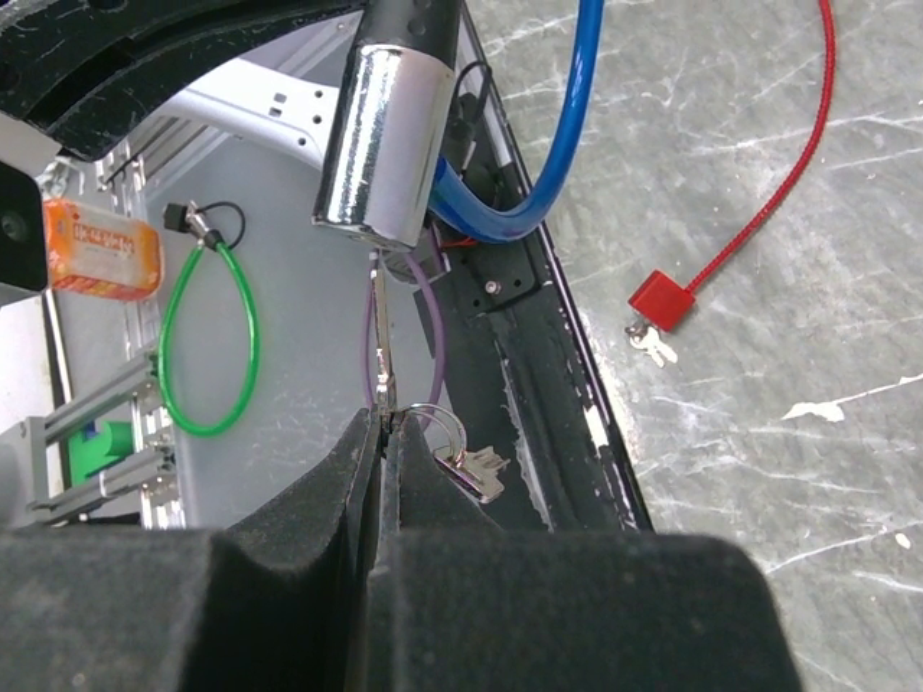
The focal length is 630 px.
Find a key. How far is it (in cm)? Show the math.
Pixel: (645, 338)
Opposite edges: (635, 330), (676, 362)
Span in pixels = √((676 - 635)² + (362 - 330)²) = 52 px
Actual span ≈ 3.6 cm
Distance from the camera = focal length · actual span / span in pixels = 630 · 3.6 / 52 = 43.6 cm
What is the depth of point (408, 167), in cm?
13.5
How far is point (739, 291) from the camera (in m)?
0.424
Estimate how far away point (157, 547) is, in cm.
3.3
